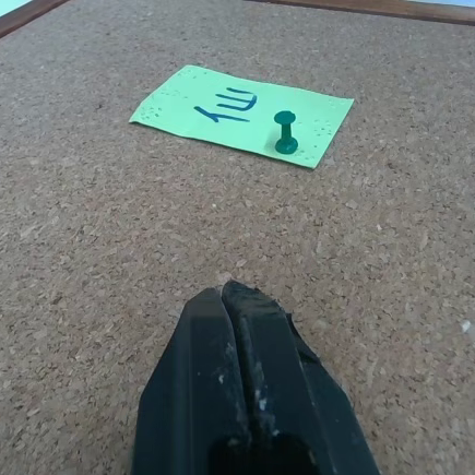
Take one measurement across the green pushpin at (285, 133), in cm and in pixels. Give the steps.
True size ≈ 1.5 cm
Opposite edges: (285, 110), (286, 154)
Size in pixels = √((286 − 285)² + (154 − 110)²) = 44 px
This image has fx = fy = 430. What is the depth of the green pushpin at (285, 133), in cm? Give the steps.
Distance = focal length × true size / size in pixels = 430 × 1.5 / 44 = 14.7 cm
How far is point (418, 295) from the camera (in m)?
0.107
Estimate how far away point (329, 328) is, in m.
0.102
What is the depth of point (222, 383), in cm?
6.4
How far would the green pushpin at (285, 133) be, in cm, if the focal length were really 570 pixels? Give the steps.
Distance = focal length × true size / size in pixels = 570 × 1.5 / 44 = 19.4 cm
